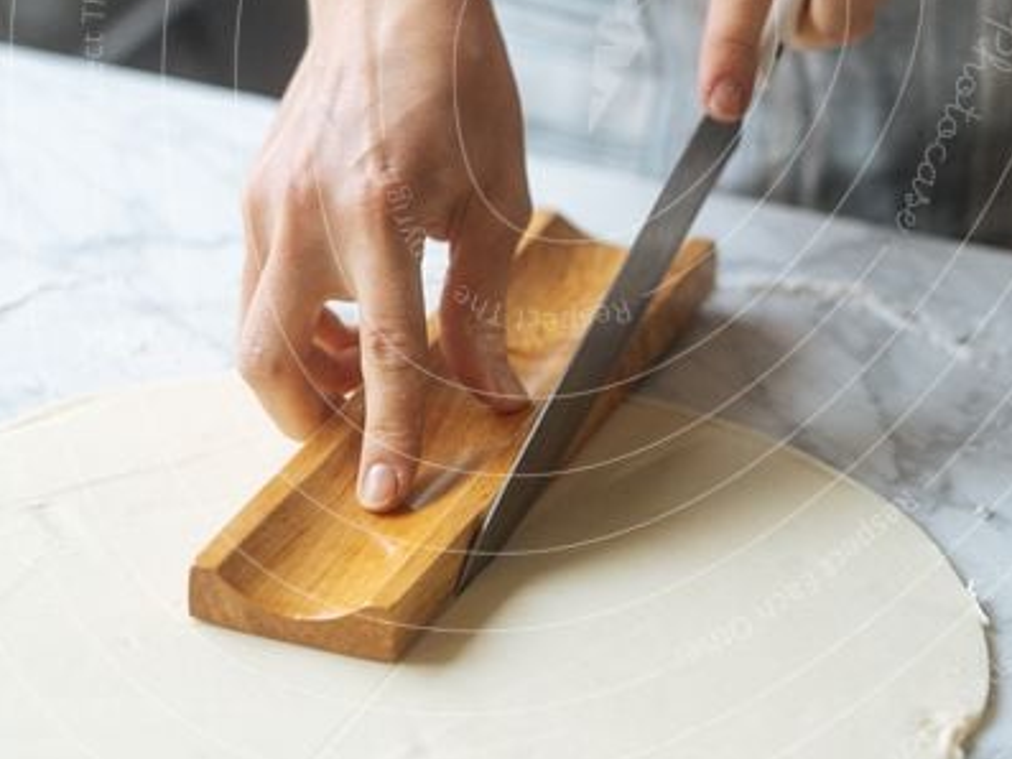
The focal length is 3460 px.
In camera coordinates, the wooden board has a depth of 106.5 cm.
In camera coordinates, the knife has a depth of 112.6 cm.
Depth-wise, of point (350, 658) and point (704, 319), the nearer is point (350, 658).
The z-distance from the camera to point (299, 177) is 104.4 cm.
